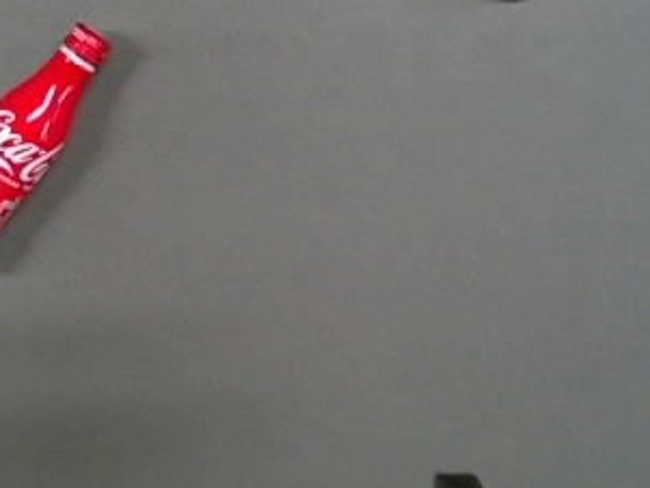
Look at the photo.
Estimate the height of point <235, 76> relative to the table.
approximately 0.0 cm

